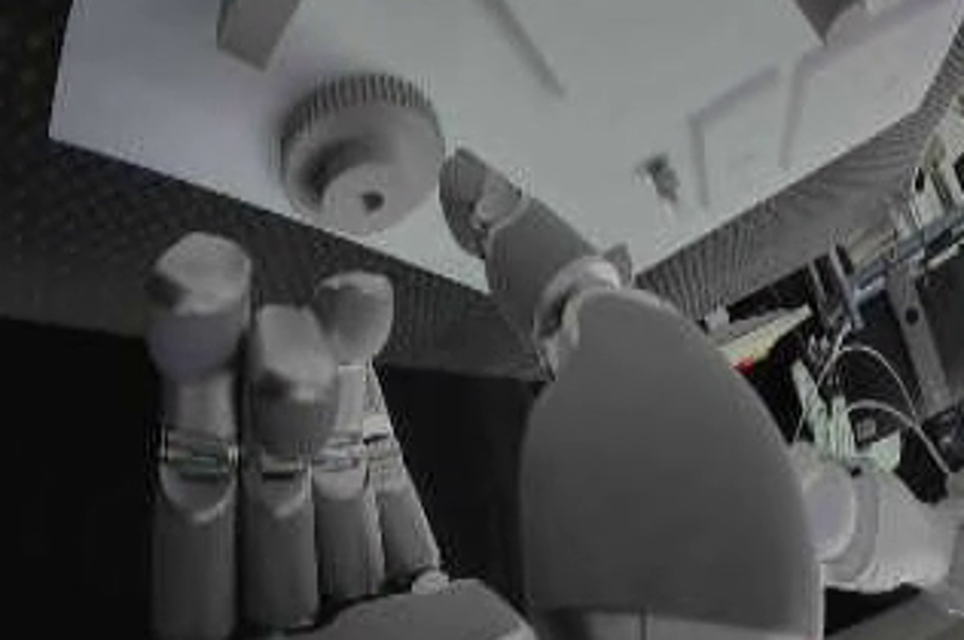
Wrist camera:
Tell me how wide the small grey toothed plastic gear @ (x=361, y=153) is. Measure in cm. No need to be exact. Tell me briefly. About 5 centimetres across.
